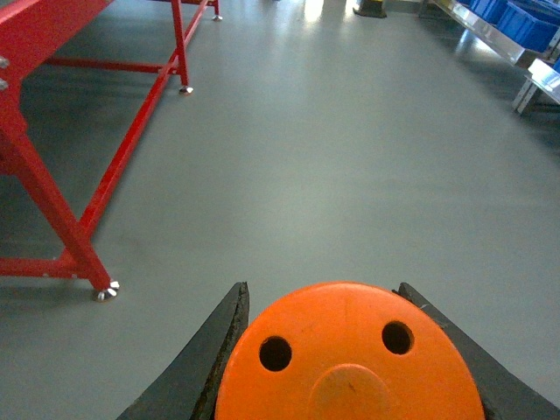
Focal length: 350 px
the surface at x=297, y=344 → the surface at x=287, y=394 length - 0.9 cm
additional distance the surface at x=511, y=37 beyond the surface at x=306, y=378 - 223.2 cm
the surface at x=297, y=344 depth value - 6.5 cm
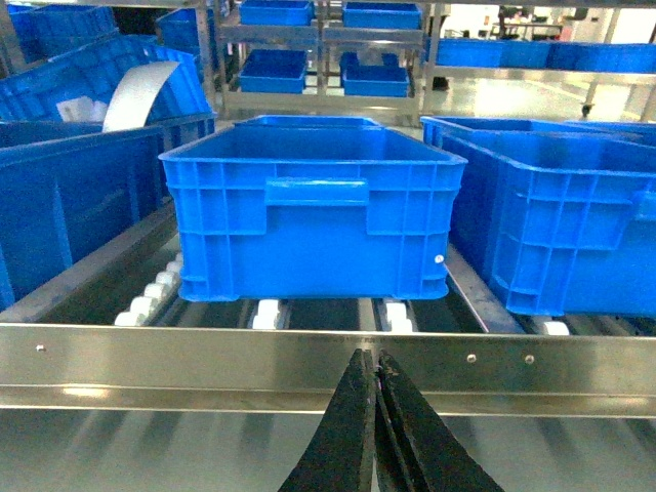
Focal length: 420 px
the surface at x=376, y=393 → the surface at x=145, y=78 length - 80.9 cm
additional distance the surface at x=213, y=386 beyond the surface at x=408, y=402 - 32.3 cm
the surface at x=362, y=255 depth value - 45.8 cm
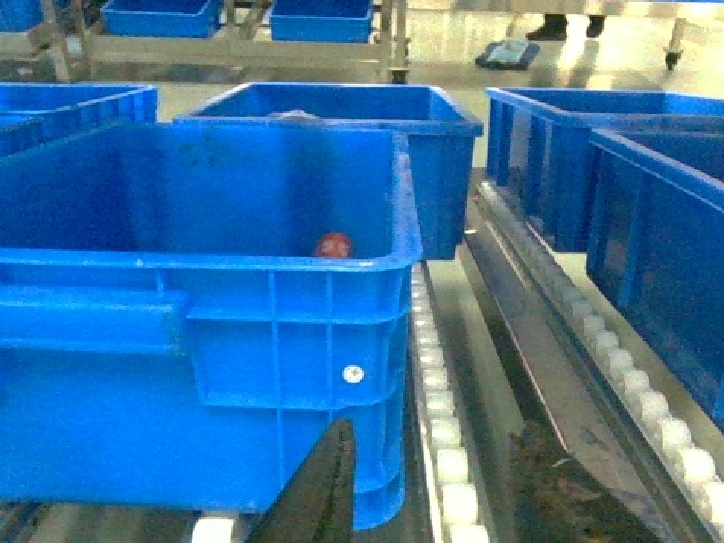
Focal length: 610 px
the surface at x=505, y=241 → the surface at x=510, y=158 length - 17.4 cm
additional distance the surface at x=510, y=158 beyond the surface at x=379, y=411 - 70.5 cm
the surface at x=2, y=507 depth value - 36.4 cm
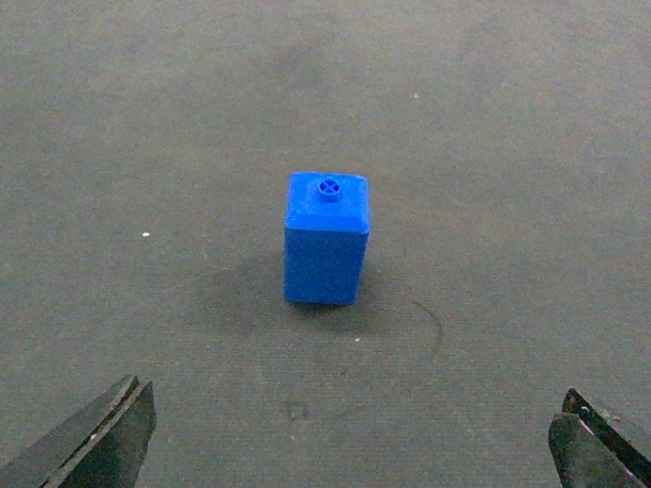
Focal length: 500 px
the surface at x=195, y=95 → the surface at x=423, y=15 length - 33.6 cm
additional distance the surface at x=423, y=15 beyond the surface at x=195, y=95 - 17.3 cm
the surface at x=340, y=473 depth value - 23.7 cm
